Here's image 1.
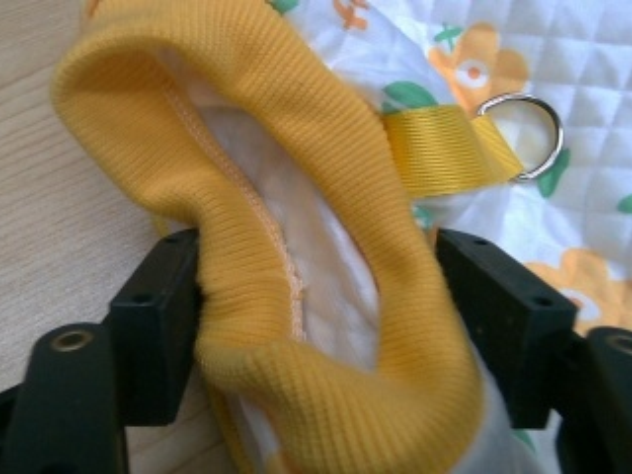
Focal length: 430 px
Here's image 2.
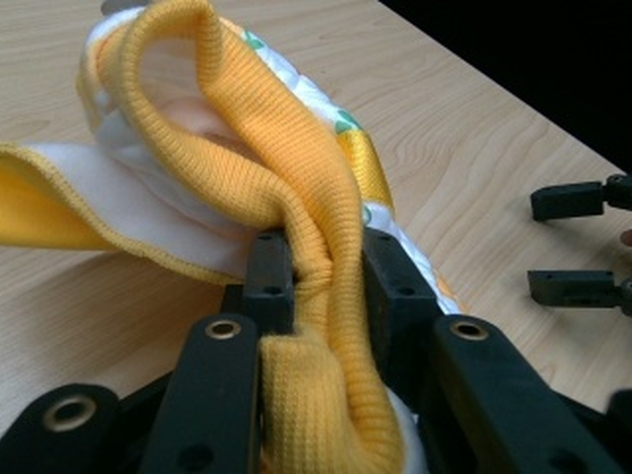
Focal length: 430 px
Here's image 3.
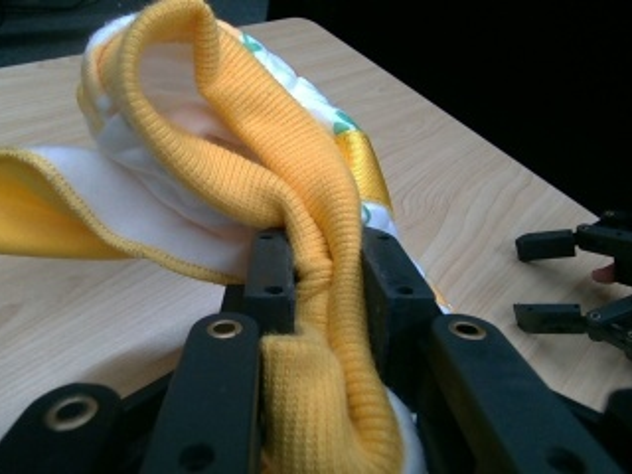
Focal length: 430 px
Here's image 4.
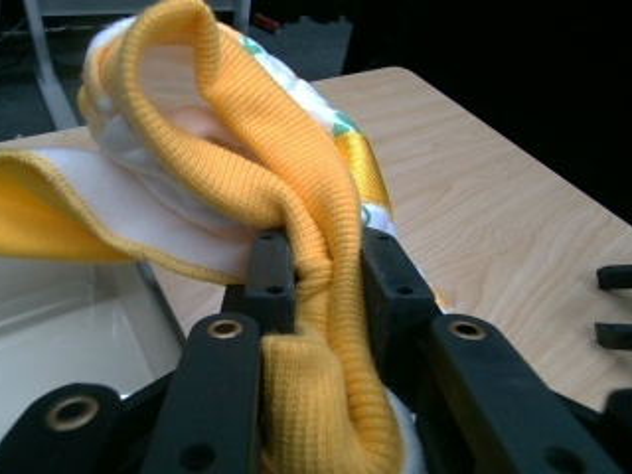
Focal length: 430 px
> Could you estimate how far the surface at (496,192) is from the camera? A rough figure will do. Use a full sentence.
The surface at (496,192) appears at a camera distance of 50 cm.
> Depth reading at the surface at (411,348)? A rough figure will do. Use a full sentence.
The surface at (411,348) is at a depth of 8 cm.
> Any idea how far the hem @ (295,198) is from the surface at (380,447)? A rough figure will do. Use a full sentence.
The surface at (380,447) lies at a distance from the hem @ (295,198) of about 6 cm.
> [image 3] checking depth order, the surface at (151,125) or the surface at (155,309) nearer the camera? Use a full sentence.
The nearer to the camera, of the surface at (151,125) and the surface at (155,309), is the surface at (151,125).
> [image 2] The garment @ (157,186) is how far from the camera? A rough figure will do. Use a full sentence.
Seen from the camera, the garment @ (157,186) lies at a depth of 11 cm.
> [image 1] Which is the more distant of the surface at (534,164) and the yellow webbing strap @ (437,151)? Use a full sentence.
As for the surface at (534,164) and the yellow webbing strap @ (437,151), the farther away is the surface at (534,164).
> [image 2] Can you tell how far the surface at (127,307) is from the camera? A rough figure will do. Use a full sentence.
Seen from the camera, the surface at (127,307) lies at a depth of 19 cm.
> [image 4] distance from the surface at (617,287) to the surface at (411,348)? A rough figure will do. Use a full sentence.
The surface at (617,287) and the surface at (411,348) sit about 43 cm from each other.
